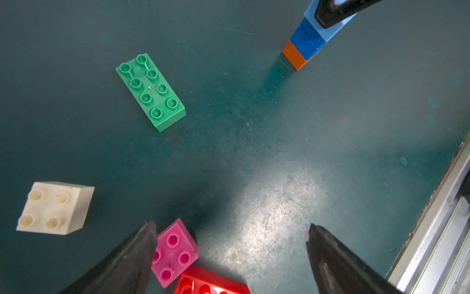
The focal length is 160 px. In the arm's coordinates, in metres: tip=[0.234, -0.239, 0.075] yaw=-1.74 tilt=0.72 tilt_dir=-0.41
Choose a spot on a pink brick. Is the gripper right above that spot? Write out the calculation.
Pink brick: pixel (175, 251)
Where the gripper would land: (219, 216)
Error right in the picture ≈ -0.036 m
Error up in the picture ≈ -0.020 m
Picture right, in the arm's axes = (cos(yaw), sin(yaw)) = (cos(-1.74), sin(-1.74)) = (-0.168, -0.986)
Picture up, in the arm's axes = (-sin(yaw), cos(yaw)) = (0.986, -0.168)
Move = error right × picture right + error up × picture up = -0.036 × (-0.168, -0.986) + (-0.020) × (0.986, -0.168) = (-0.014, 0.039) m
Goal = tip + move = (0.234, -0.239) + (-0.014, 0.039) = (0.220, -0.200) m
Distance to move = √((-0.014)² + 0.039²) = 0.041 m
Lined up (within 0.02 m)? 0.041 ≥ 0.02, so no
